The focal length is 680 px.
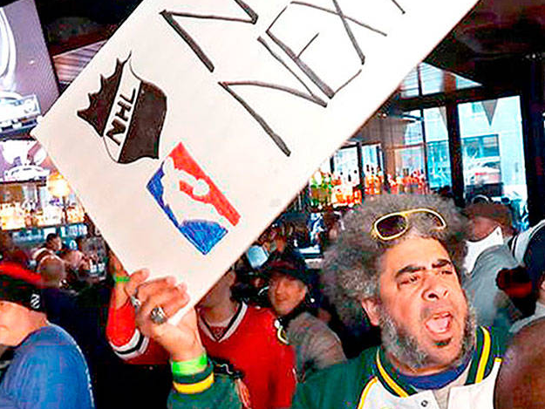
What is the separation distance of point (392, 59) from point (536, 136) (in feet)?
27.5

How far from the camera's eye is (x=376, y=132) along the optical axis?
40.7ft

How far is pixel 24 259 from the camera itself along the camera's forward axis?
7351mm

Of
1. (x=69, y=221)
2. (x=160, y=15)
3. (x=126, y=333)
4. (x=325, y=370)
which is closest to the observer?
(x=160, y=15)

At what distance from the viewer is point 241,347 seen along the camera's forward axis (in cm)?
331

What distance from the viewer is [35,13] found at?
516 centimetres

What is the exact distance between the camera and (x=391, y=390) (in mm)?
1689

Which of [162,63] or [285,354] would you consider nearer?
[162,63]

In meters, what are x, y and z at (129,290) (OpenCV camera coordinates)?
(-0.30, 0.18, 1.44)

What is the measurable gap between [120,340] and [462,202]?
8160 millimetres

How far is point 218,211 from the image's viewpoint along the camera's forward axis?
4.45 ft

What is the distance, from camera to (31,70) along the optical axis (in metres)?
5.32

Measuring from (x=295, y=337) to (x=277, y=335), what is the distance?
0.17 meters

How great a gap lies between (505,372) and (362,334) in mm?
2704

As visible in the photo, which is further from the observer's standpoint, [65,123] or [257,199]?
[65,123]

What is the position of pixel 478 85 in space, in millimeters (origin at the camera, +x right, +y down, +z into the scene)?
(3079, -1784, 10090)

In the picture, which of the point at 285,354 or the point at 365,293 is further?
the point at 285,354

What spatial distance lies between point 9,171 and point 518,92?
9.14m

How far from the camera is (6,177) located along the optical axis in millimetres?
12845

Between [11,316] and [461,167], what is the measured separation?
8.83m

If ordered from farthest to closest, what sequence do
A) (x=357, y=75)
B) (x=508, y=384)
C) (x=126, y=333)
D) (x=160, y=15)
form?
(x=126, y=333), (x=160, y=15), (x=357, y=75), (x=508, y=384)

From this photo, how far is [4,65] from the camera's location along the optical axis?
17.9 feet

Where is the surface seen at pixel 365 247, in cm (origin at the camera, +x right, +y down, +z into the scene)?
(28, 13, 203)
